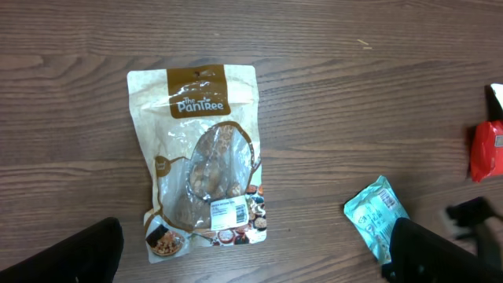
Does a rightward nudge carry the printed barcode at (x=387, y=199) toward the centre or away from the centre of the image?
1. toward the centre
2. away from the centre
2. away from the centre
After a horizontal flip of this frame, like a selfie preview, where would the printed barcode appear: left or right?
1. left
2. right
1. left
